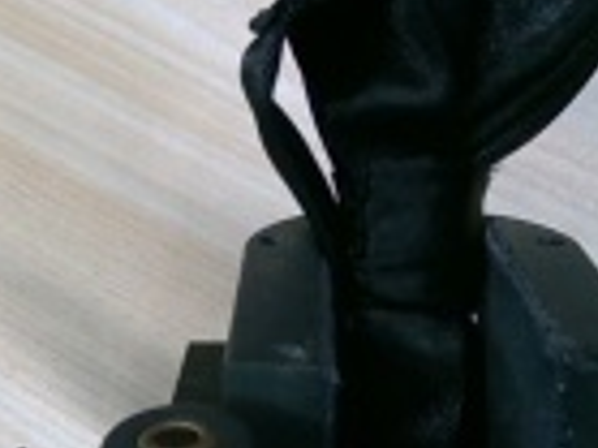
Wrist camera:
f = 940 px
How far into the scene is pixel (126, 66), counting from the camera (cm)? Roughly is fine.
about 21 cm
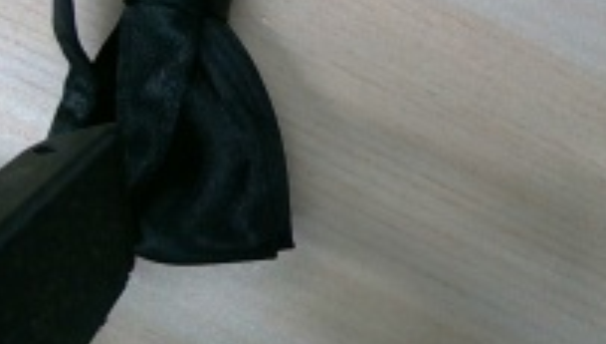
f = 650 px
How far into the scene is pixel (535, 112), counting from the camera (cm)? Roughly is fine.
about 12 cm
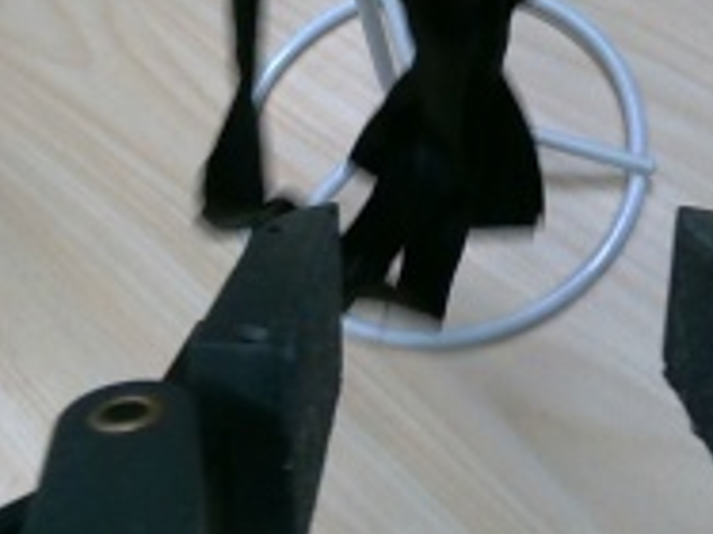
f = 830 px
How far into the scene is pixel (276, 310), counting from the camera (cm)? Roughly is fine.
about 8 cm
